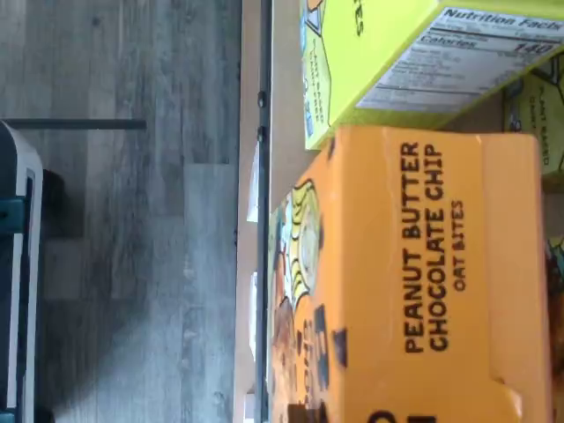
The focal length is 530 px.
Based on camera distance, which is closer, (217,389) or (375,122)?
(375,122)

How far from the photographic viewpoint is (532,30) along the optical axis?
14.3cm

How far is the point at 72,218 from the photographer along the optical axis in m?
0.956

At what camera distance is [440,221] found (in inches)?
4.71

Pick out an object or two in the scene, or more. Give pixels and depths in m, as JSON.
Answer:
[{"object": "orange box", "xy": [424, 283], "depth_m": 0.118}, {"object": "lime-green box", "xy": [388, 62], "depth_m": 0.164}]

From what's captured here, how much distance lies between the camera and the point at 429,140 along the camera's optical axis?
0.121 metres

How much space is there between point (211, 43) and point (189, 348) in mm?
576

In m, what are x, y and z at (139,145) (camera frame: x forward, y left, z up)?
(0.988, 0.278, 0.140)

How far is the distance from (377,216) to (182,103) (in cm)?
94.3

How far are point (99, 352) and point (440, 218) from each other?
0.919m

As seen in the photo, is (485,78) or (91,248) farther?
(91,248)

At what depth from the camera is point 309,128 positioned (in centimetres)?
26.0

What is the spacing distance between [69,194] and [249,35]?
43.3 centimetres

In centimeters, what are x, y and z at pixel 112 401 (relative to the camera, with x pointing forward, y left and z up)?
(92.3, 30.6, -31.1)

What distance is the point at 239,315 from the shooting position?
35.53 inches

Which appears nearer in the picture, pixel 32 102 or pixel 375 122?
pixel 375 122

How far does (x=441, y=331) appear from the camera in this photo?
117mm

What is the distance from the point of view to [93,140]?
3.212 feet
